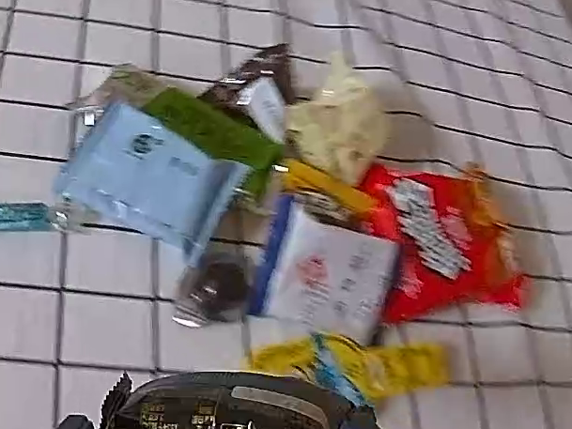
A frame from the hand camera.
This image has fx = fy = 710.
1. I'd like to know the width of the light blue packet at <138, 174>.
Around 5.4 centimetres
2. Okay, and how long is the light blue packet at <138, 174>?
Around 8.4 centimetres
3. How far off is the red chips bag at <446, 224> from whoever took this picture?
Around 38.8 centimetres
